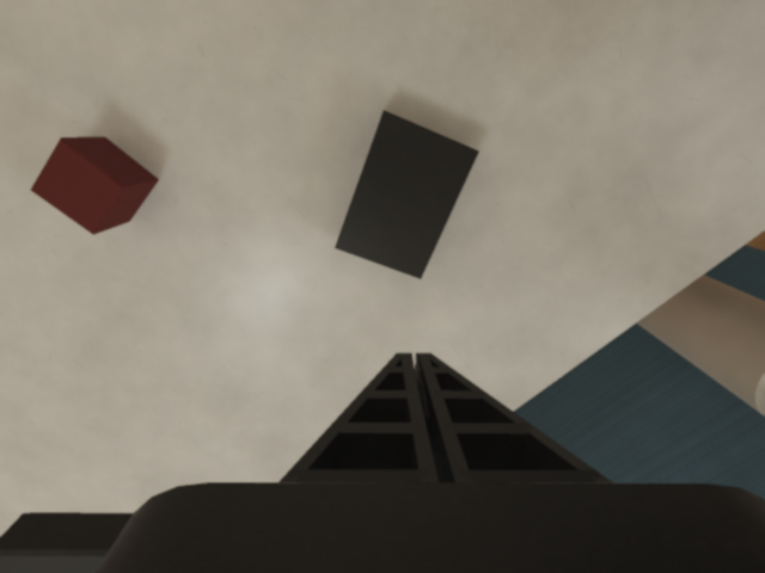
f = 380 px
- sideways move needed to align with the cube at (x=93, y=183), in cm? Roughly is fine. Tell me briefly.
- Maybe 18 centimeters left.
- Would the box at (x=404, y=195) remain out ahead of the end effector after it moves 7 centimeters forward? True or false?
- true
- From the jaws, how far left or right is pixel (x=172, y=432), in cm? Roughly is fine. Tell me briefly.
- About 20 centimeters left.
